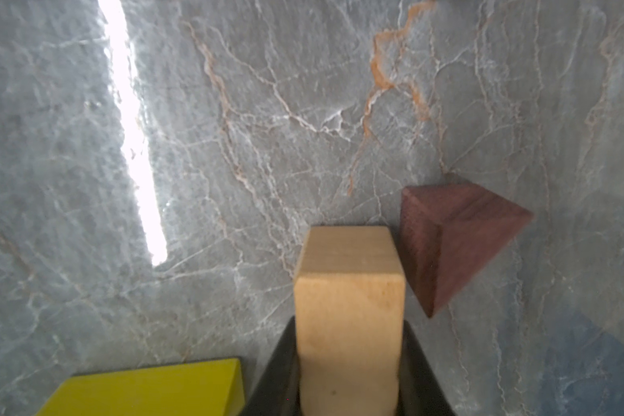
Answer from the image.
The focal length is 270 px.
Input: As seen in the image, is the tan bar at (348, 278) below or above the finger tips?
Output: Above
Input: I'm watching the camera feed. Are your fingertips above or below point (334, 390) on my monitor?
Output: Above
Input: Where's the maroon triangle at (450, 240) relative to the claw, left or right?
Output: Right
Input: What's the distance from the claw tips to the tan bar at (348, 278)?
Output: About 3.8cm
